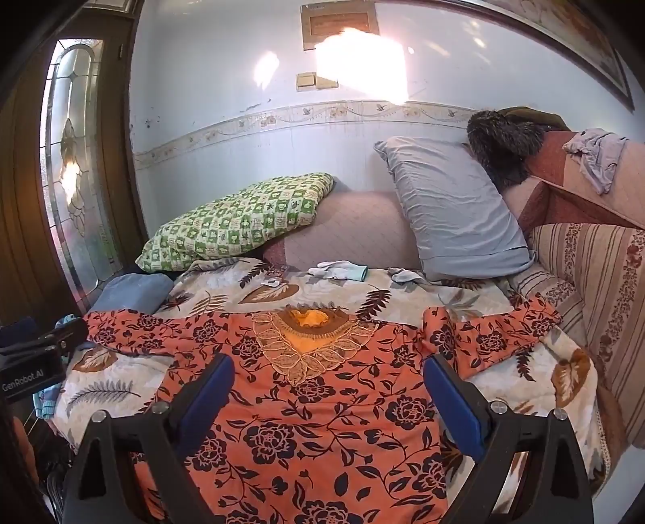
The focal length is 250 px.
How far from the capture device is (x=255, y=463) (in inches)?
10.03

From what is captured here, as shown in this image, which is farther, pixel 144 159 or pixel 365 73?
pixel 144 159

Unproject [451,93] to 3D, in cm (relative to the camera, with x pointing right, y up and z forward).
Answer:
(51.1, 78.4, 69.4)

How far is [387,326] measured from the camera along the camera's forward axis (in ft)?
1.702

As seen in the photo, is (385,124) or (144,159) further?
(144,159)

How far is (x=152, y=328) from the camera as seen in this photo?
0.509 m

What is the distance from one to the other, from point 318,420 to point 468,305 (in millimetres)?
460

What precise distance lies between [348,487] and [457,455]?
15.7cm

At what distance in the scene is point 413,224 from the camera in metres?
0.664

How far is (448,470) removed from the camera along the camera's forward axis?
0.757 feet

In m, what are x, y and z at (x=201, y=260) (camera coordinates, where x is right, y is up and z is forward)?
(-0.421, 0.078, 0.754)

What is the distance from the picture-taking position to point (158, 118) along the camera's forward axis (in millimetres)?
875

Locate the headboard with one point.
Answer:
(621, 185)

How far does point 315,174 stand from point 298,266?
379mm

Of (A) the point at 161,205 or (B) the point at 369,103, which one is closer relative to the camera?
(B) the point at 369,103

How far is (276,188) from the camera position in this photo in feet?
2.495

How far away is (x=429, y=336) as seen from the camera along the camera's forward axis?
1.364 feet

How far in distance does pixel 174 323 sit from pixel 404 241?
69.2 cm
